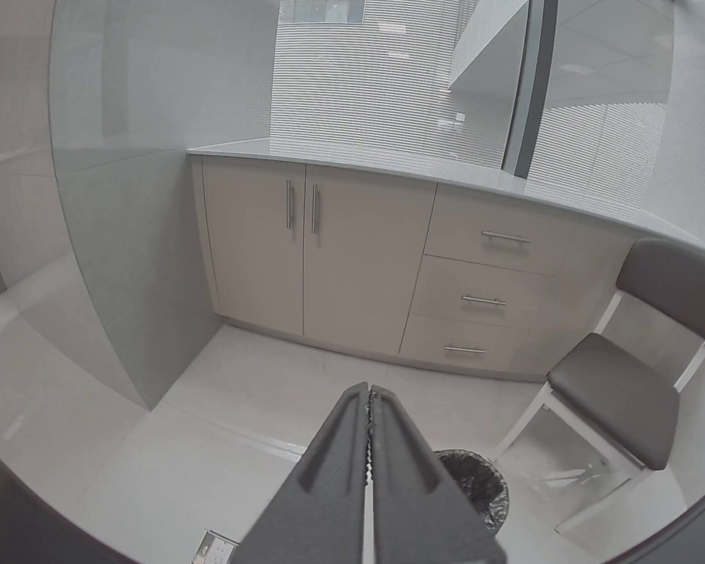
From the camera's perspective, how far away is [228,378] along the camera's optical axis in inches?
39.61

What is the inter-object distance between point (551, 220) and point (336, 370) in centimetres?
94.1

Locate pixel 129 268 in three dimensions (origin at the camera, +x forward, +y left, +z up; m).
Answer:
(0.657, 0.633, 0.020)

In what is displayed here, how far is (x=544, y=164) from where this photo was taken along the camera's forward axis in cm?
96.3

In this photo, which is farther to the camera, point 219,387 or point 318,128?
point 318,128

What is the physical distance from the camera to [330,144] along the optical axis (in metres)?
1.086

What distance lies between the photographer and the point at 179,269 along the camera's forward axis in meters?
0.875

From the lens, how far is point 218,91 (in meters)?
0.782

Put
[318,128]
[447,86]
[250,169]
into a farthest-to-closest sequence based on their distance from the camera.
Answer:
[318,128], [447,86], [250,169]

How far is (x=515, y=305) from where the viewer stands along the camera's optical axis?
0.836 m

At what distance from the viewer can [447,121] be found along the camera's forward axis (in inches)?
40.38

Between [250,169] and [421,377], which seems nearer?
[250,169]

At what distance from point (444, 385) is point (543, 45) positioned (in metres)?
1.443

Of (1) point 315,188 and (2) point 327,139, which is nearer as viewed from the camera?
(1) point 315,188

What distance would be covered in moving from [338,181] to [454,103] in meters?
0.715

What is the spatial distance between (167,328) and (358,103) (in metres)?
1.189

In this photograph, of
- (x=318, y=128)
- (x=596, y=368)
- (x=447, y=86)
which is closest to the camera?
(x=596, y=368)

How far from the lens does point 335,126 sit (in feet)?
3.730

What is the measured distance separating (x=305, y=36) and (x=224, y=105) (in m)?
0.527

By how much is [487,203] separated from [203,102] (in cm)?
96.1

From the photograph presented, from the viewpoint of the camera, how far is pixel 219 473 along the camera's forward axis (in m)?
0.700

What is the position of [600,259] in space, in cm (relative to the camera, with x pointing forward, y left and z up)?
(68.4, -79.2, 4.8)

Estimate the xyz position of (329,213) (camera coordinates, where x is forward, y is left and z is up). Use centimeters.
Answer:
(79.6, 6.8, 20.2)
